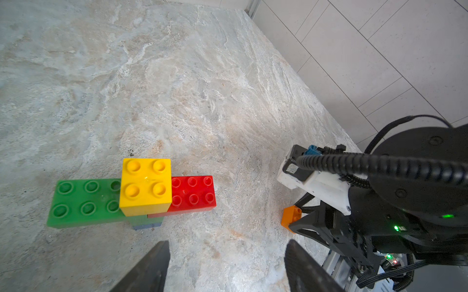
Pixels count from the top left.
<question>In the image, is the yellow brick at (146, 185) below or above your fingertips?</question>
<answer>above</answer>
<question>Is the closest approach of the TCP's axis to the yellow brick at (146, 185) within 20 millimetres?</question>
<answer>nope</answer>
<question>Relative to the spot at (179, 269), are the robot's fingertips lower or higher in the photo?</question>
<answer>higher</answer>
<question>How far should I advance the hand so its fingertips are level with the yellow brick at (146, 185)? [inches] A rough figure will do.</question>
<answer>1 inch</answer>
